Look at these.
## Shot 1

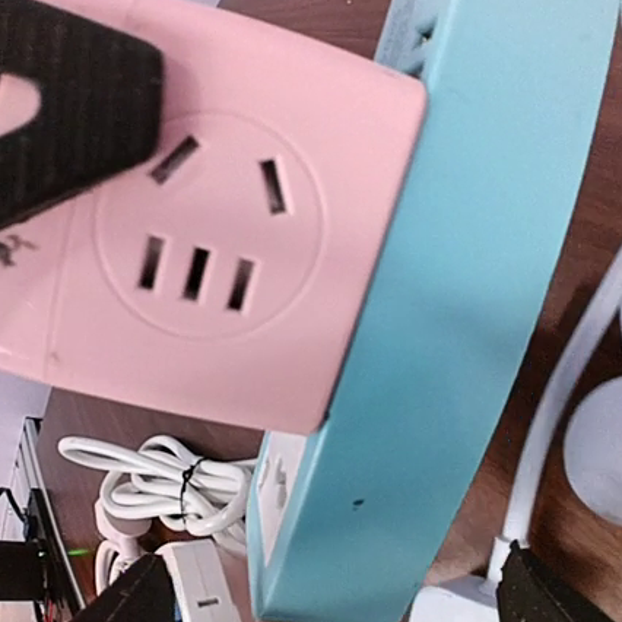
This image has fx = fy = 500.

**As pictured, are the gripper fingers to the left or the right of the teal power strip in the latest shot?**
Left.

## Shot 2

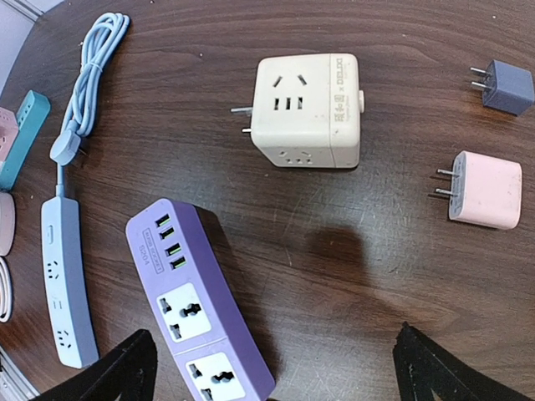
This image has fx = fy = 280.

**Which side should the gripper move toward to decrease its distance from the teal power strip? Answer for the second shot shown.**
Left.

